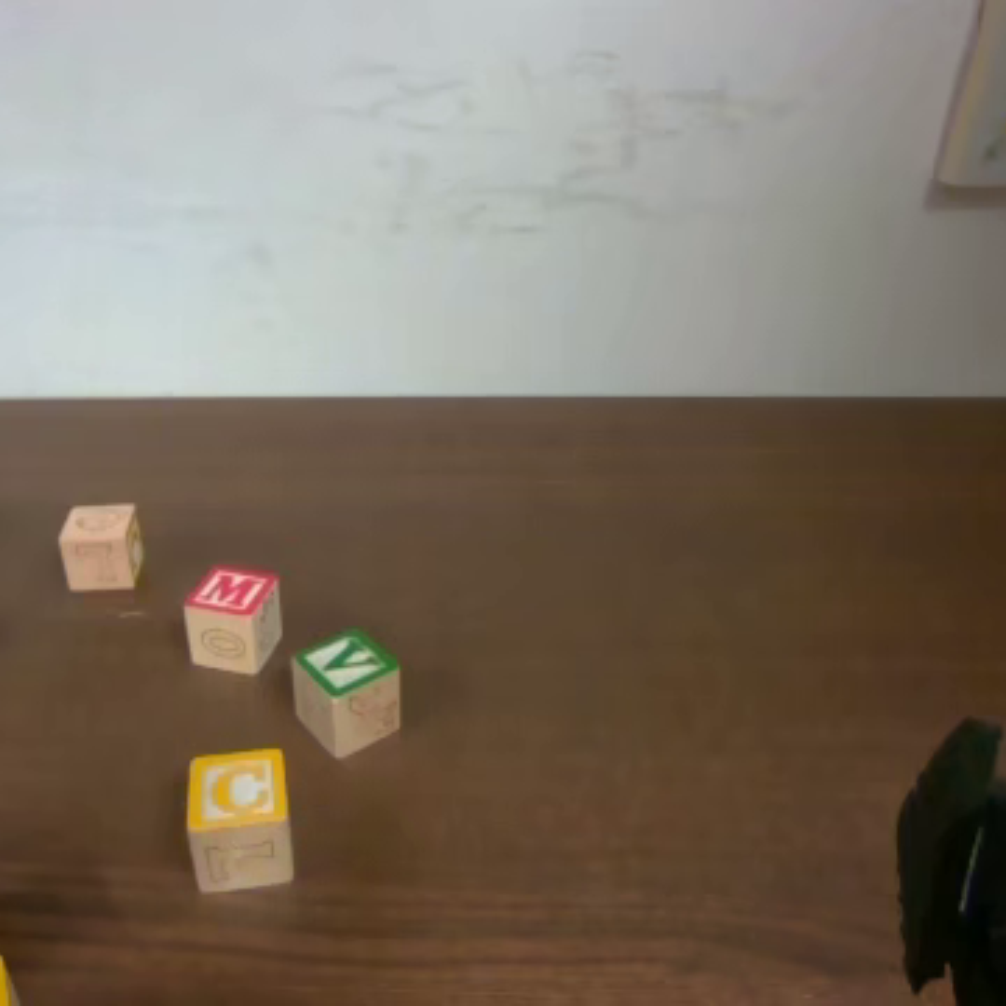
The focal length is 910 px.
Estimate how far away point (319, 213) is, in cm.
56.7
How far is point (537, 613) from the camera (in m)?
0.415
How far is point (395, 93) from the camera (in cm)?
53.3
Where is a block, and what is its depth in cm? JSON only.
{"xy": [238, 811], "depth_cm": 28.0}
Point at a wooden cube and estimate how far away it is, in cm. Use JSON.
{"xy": [233, 618], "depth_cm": 36.6}
